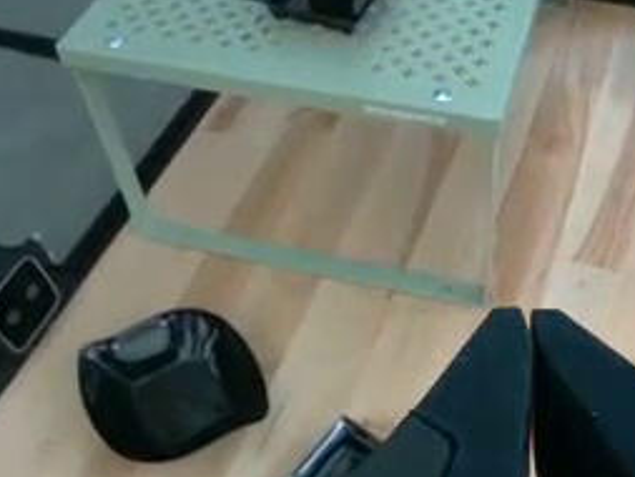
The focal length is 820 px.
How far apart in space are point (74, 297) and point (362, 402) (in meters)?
0.193

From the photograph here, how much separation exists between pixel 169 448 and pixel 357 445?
0.309 ft

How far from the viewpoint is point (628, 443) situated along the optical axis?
0.066m

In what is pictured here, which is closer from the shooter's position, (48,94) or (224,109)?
(224,109)

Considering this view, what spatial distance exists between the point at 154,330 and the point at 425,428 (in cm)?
41.5

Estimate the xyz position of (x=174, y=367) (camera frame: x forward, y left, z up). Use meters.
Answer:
(0.458, 0.073, -0.068)

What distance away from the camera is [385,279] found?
1.649 ft

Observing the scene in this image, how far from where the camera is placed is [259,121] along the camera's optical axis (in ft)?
2.005

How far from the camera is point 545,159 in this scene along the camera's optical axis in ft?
1.807

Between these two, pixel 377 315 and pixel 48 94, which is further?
pixel 48 94

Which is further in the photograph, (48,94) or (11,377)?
(48,94)

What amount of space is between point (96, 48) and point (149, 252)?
153 millimetres

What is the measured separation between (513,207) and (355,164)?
0.377ft

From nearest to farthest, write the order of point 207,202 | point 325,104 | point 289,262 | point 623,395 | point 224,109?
point 623,395, point 325,104, point 289,262, point 207,202, point 224,109

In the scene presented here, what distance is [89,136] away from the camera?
75.46 inches

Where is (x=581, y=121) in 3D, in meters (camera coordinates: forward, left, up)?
(0.570, -0.192, 0.085)

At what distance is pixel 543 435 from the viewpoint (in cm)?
9.0

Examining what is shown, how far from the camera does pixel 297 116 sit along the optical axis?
608mm

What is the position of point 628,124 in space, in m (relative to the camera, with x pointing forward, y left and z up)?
(0.562, -0.226, 0.083)

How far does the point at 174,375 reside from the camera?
0.455 meters

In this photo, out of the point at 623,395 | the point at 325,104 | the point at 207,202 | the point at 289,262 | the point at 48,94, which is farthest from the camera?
the point at 48,94

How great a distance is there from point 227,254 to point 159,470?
14.3 cm

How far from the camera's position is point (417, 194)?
545mm
